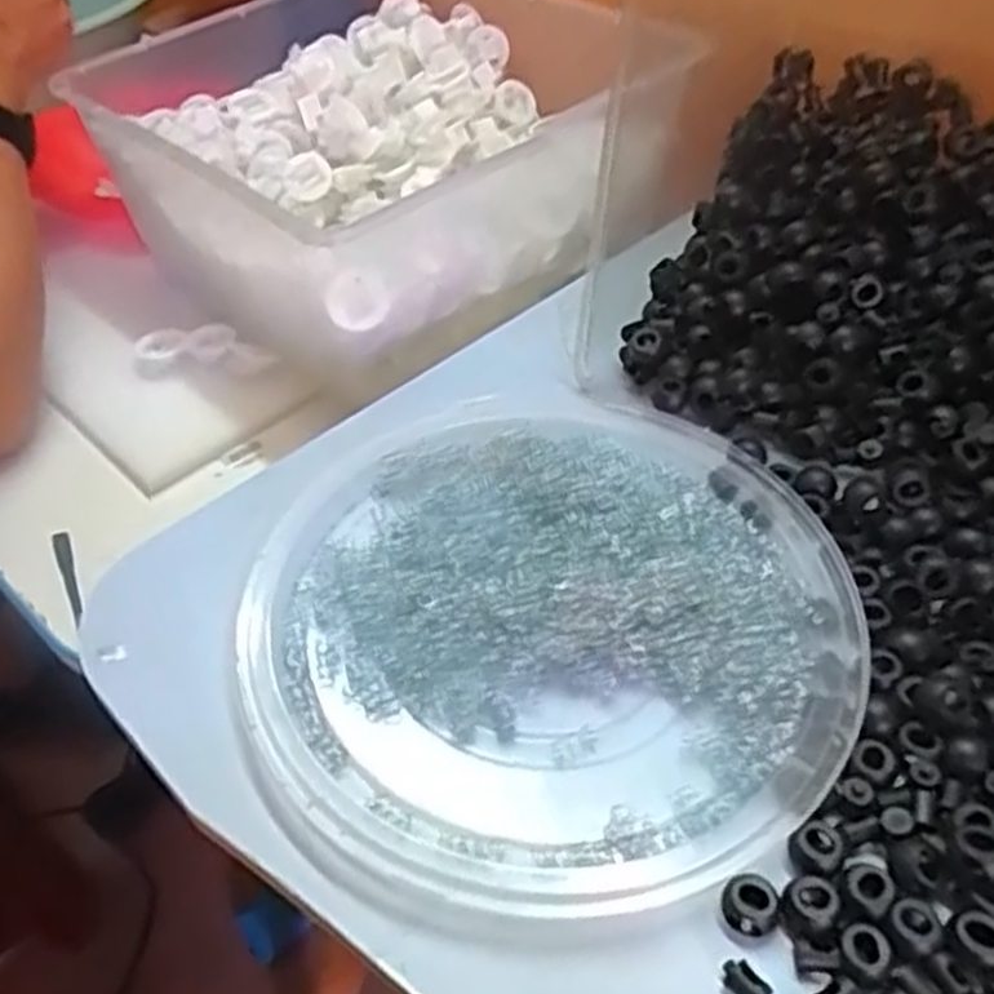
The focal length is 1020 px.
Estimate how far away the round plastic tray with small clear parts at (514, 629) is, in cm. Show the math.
Edges: (233, 660), (869, 660)
Real size: about 24.9 cm
Size in pixels = 869 - 233 = 636 px
Depth = focal length * real size / size in pixels = 1020 * 24.9 / 636 = 39.9 cm
